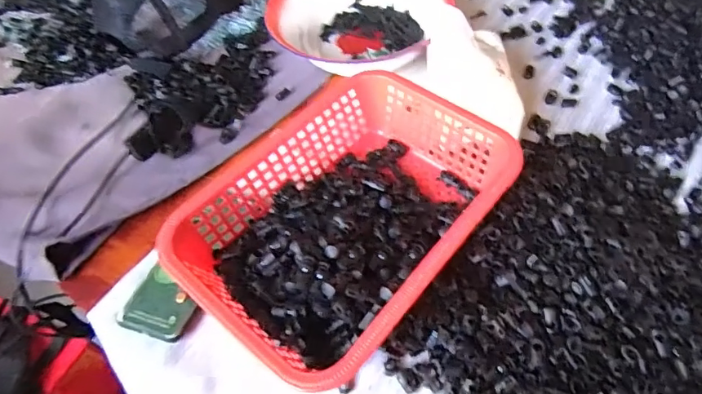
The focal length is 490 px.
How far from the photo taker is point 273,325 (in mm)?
414

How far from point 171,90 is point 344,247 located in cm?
37.1

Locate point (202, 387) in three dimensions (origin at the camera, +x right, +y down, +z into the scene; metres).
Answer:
(-0.124, 0.161, 0.451)

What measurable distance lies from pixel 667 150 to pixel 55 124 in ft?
2.522

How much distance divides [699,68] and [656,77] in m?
0.056

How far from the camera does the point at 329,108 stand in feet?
1.746

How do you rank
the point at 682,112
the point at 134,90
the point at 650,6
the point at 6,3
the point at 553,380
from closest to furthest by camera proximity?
the point at 553,380 → the point at 682,112 → the point at 650,6 → the point at 134,90 → the point at 6,3

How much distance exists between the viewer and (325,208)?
50.1cm

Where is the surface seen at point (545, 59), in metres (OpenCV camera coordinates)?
(0.267, -0.189, 0.626)

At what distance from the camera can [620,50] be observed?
1.995 ft

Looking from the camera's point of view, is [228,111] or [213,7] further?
[213,7]

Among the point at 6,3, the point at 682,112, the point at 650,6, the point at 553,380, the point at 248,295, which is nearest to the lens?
the point at 553,380

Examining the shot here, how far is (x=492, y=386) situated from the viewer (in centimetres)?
39.7

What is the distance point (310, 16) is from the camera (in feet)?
2.326

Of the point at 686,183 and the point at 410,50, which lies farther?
the point at 410,50

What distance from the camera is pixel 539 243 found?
17.13 inches

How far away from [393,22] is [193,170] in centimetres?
34.8

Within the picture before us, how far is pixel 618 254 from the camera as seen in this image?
409mm

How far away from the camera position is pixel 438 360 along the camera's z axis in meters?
0.427

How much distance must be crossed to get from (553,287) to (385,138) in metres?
0.262

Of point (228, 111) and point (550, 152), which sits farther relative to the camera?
point (228, 111)

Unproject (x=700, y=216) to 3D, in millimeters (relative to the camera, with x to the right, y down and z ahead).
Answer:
(349, 20, 450)

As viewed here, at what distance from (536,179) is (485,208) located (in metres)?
0.099
